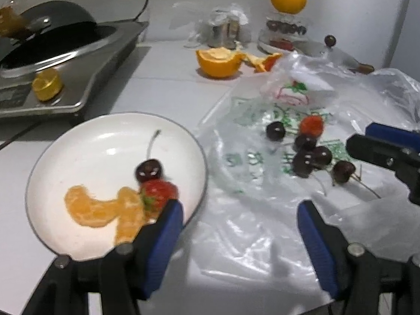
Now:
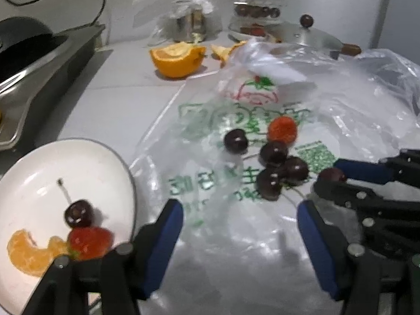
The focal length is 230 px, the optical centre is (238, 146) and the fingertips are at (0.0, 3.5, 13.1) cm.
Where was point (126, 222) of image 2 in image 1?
[192, 181]
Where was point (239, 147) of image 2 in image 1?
[278, 136]
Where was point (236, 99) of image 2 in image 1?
[276, 98]
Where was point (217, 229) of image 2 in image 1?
[262, 194]
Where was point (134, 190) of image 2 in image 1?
[203, 156]
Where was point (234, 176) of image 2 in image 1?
[274, 157]
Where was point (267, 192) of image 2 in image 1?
[301, 170]
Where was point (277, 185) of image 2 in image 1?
[310, 165]
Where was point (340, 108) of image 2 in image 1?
[356, 114]
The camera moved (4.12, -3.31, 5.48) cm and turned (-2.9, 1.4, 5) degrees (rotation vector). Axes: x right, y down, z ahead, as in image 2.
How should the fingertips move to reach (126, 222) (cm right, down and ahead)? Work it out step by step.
Same point in image 1: (192, 181)
Lens distortion: too large to triangulate
Estimated depth ≈ 15.6 cm
Right of the camera ≈ -8.7 cm
Down from the camera ≈ 5.9 cm
From the fingertips = (right, down, depth) - fingertips = (-8.7, 5.9, 15.6) - (0.0, 3.5, 13.1) = (-8.7, 2.4, 2.5) cm
Between the fingers? no
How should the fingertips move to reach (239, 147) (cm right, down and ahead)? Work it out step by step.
Same point in image 1: (278, 136)
Lens distortion: small
Without the rotation = (278, 136) rotated by (2.9, -1.4, -5) degrees = (271, 121)
Parallax in x = 271 - 239 = 32 px
Pixels from centre = 271 - 238 = 33 px
Depth = (focal length · move right - pixels from centre · move ahead) / parallax = (230 · 4.12 - 33 · 5.48) / 32 = (947.6 - 180.84) / 32 = 766.76 / 32 = 24.0 cm
Right of the camera = (x - centre x) · depth / focal length = (239 - 238) · 24.0 / 230 = 0.1 cm
Down from the camera = (y - centre y) · depth / focal length = (147 - 146) · 24.0 / 230 = 0.1 cm
From the fingertips = (right, down, depth) - fingertips = (0.1, 0.1, 24.0) - (0.0, 3.5, 13.1) = (0.1, -3.4, 10.9) cm
Between the fingers? no
